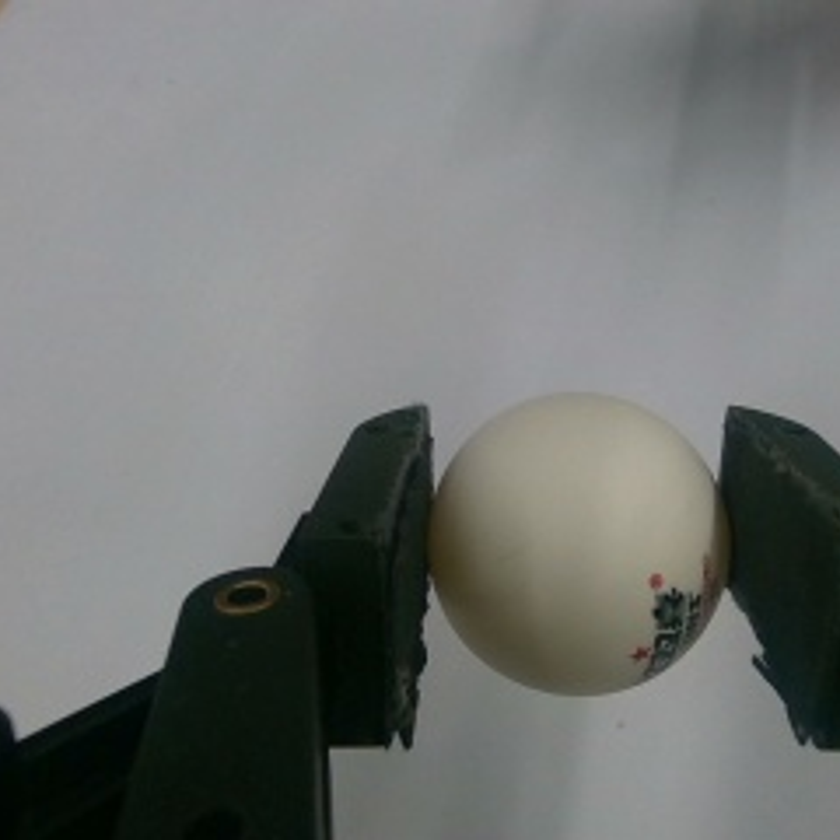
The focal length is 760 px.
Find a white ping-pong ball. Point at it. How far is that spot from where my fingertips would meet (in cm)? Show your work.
Where the fingertips would meet: pixel (575, 470), depth ≈ 11.4 cm
White ping-pong ball: pixel (575, 516), depth ≈ 7.6 cm
Forward = object depth − fingertip depth = 7.6 − 11.4 = -3.8 cm
Right of the fingertips ≈ -0.3 cm
Down from the fingertips ≈ 0.2 cm
Total distance = √(forward² + right² + down²) = √((-3.8)² + (-0.3)² + 0.2²) = 3.8 cm
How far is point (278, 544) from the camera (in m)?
0.243
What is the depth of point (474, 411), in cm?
25.7
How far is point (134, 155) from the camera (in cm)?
34.0
